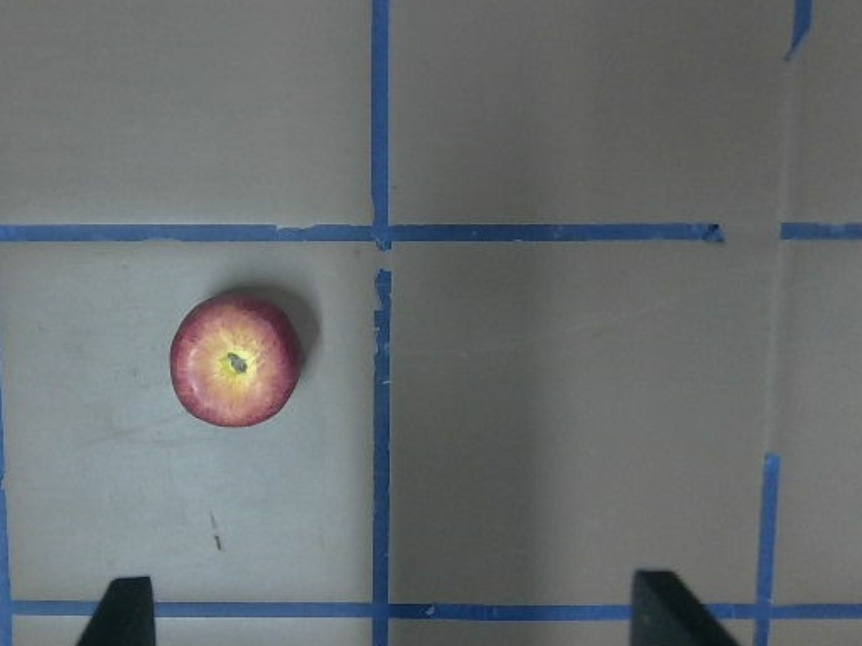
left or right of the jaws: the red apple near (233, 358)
Easy: left.

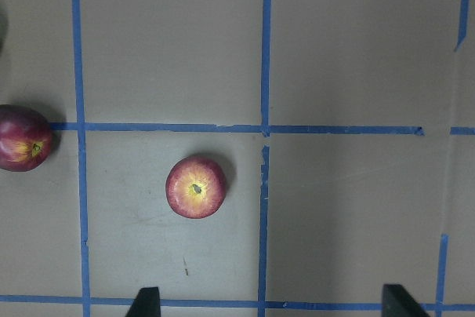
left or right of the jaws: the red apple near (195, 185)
Easy: left.

